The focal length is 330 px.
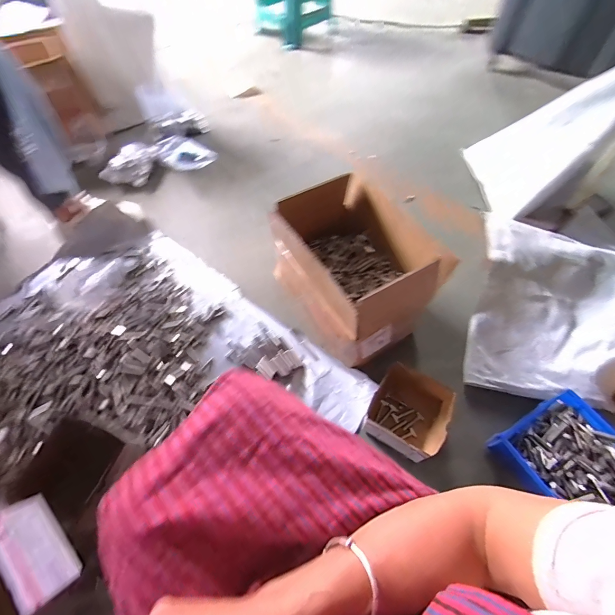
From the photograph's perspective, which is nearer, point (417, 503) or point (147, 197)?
point (417, 503)

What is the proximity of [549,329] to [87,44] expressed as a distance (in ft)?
5.645

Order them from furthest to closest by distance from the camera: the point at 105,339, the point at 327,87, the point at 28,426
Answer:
1. the point at 327,87
2. the point at 105,339
3. the point at 28,426

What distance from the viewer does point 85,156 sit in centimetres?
125.2

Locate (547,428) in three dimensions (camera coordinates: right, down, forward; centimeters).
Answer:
(47.7, 24.1, 65.0)

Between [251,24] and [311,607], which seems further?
[251,24]

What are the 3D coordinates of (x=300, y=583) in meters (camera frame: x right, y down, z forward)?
(-0.006, 0.222, 0.264)

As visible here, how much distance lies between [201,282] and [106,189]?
555 millimetres

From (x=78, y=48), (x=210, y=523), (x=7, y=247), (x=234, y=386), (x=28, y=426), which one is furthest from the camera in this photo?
(x=78, y=48)

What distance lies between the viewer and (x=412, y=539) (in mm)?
278

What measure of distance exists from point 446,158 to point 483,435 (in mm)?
1073

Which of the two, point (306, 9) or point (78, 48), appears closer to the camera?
point (78, 48)

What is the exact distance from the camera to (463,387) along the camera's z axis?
0.776 meters

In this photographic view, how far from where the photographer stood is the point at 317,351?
0.821m

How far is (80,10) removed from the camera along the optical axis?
1074 millimetres

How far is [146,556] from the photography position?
0.293 metres

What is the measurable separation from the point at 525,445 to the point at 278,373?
1.706 feet

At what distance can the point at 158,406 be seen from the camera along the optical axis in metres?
0.691

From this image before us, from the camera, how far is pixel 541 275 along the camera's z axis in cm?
86.5

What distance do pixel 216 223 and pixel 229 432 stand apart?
3.235ft

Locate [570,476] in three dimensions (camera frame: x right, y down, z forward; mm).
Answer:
(480, 308, 597)

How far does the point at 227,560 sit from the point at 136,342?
0.569 metres

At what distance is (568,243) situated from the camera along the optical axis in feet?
3.015
